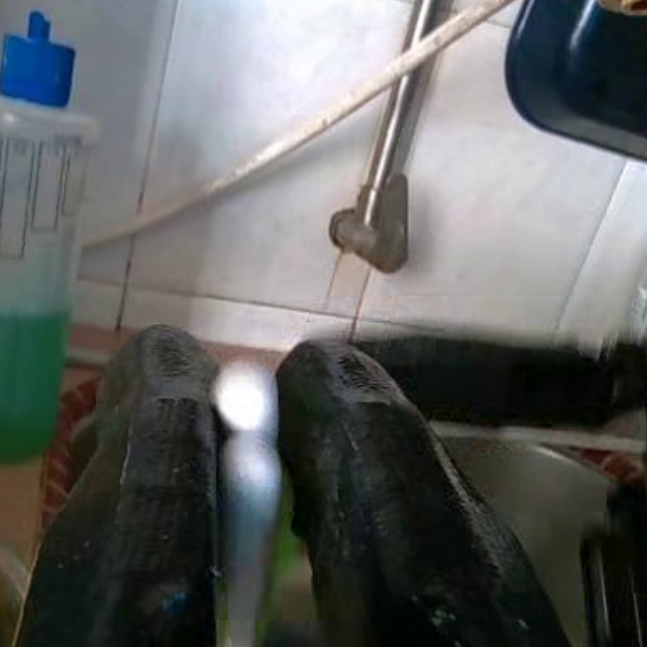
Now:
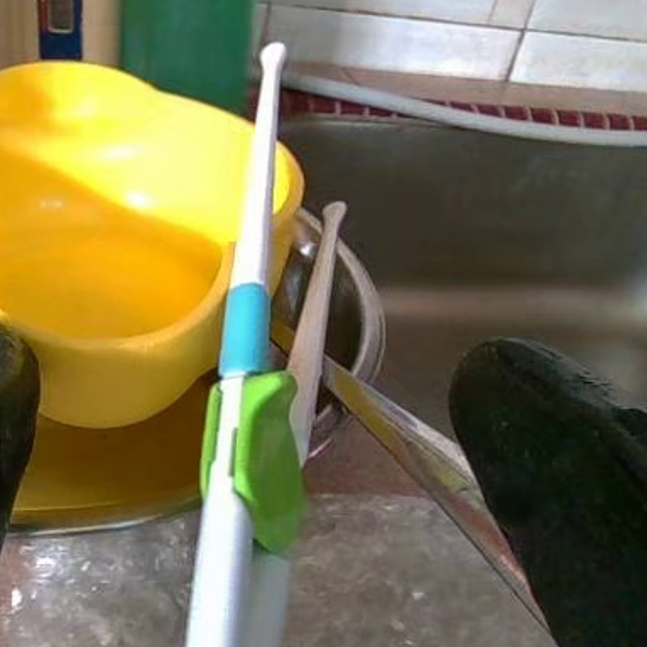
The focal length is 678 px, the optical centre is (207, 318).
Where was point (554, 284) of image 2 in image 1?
hidden
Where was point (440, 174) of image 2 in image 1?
hidden
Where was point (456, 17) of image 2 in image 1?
[295, 305]
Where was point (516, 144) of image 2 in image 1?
hidden
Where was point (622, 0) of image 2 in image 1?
[437, 300]
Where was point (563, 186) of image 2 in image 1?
hidden
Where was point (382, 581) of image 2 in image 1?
out of view
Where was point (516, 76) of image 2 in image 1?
hidden
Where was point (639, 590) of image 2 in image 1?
on the gripper
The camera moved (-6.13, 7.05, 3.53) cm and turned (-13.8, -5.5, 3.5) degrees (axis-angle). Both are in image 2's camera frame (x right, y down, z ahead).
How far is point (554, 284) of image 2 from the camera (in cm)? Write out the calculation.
Match in image 1: hidden, so can't triangulate
Depth by eye ≈ 51.4 cm
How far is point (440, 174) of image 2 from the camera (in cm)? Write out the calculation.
Match in image 1: hidden, so can't triangulate
Depth by eye ≈ 44.7 cm
